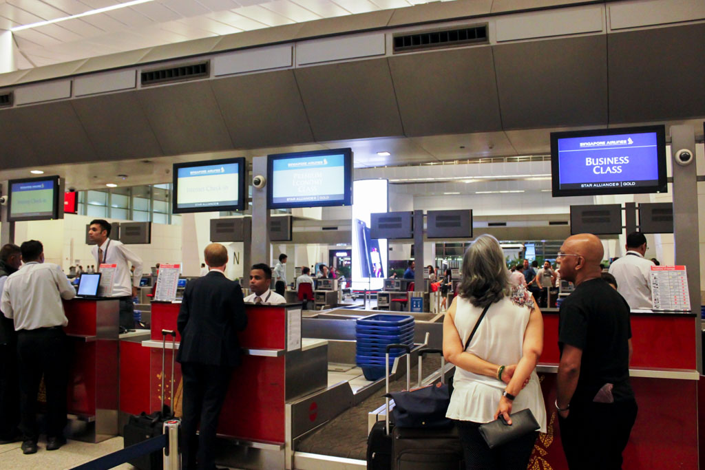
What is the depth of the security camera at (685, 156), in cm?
408.2
